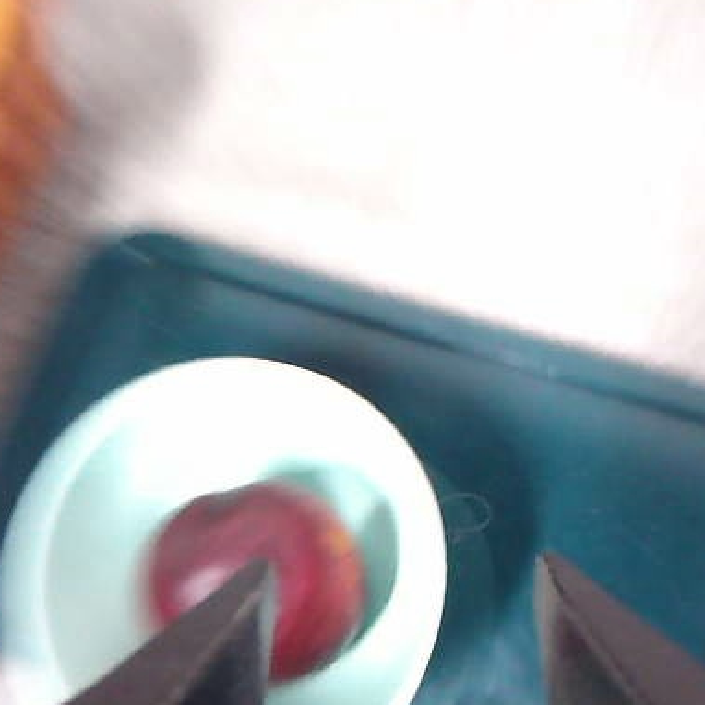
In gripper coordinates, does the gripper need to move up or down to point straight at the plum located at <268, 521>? down
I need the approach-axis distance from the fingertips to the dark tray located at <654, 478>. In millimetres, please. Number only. 129
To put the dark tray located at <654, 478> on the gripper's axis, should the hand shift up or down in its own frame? down
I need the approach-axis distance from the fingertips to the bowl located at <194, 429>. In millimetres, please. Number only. 134
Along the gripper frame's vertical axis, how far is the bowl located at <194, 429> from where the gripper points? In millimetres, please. 35 down
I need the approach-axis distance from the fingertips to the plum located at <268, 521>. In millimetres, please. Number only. 94
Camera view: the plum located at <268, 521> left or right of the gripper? left
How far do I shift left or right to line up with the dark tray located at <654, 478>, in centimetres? 7.9 to the right
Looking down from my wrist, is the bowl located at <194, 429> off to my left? yes
